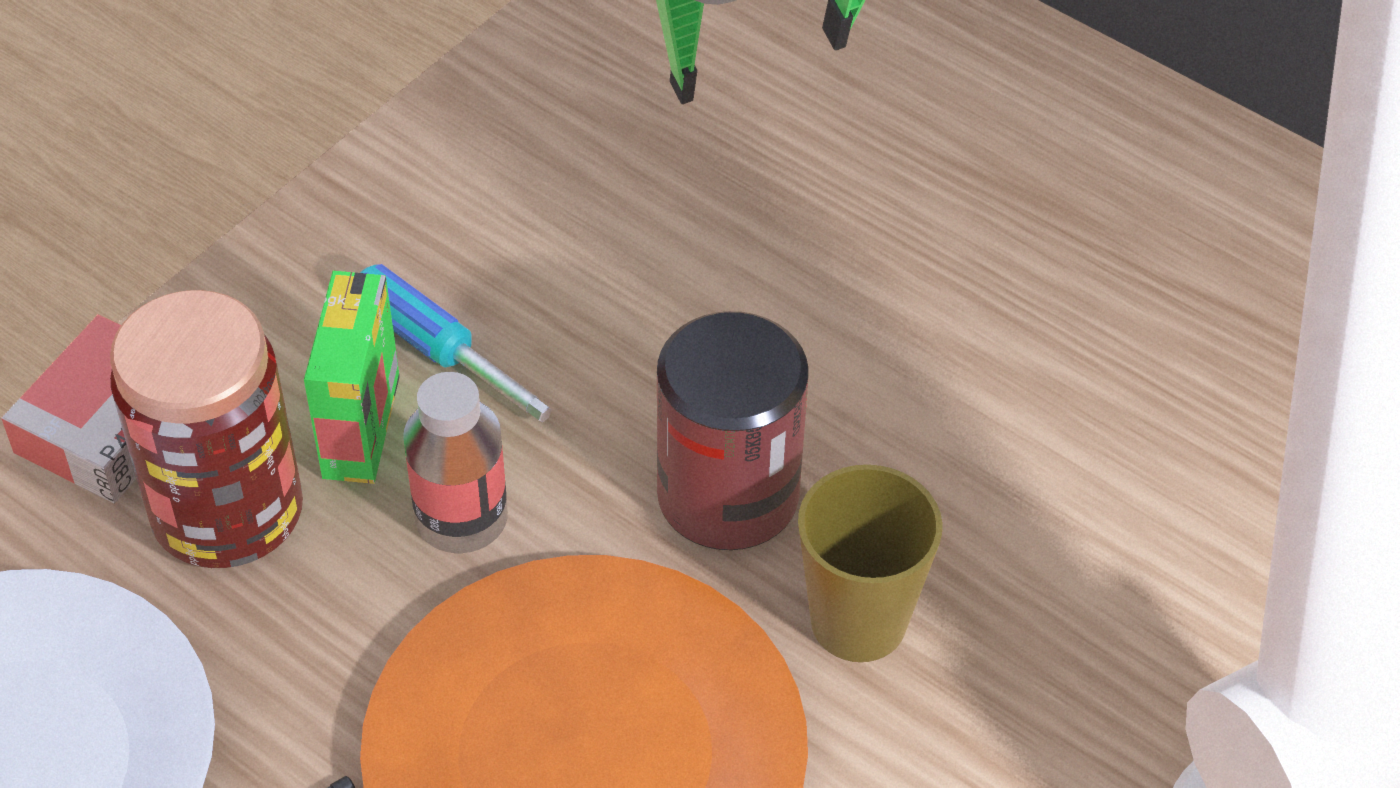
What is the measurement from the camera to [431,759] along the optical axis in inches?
45.74

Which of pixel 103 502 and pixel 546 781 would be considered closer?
pixel 546 781

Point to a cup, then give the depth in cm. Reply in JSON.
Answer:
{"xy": [870, 543], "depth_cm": 121.1}

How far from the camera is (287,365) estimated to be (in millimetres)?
1319

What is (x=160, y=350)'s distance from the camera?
1.150 meters

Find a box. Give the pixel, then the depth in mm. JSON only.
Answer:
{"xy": [352, 376], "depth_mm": 1206}

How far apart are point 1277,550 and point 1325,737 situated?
3.67 inches

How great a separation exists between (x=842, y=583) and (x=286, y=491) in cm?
28.8

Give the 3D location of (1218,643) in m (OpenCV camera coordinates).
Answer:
(0.259, 0.125, 1.218)

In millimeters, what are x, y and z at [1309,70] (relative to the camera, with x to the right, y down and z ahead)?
(350, -186, 1397)

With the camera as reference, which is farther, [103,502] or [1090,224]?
[1090,224]

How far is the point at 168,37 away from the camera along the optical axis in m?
2.460

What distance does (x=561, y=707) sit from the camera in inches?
46.67

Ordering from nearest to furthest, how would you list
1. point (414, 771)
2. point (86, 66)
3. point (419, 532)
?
1. point (414, 771)
2. point (419, 532)
3. point (86, 66)

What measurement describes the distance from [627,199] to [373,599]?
300 millimetres

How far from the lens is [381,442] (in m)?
1.279

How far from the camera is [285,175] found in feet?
7.695

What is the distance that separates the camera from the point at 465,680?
3.905 ft

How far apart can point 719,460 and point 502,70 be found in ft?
1.246
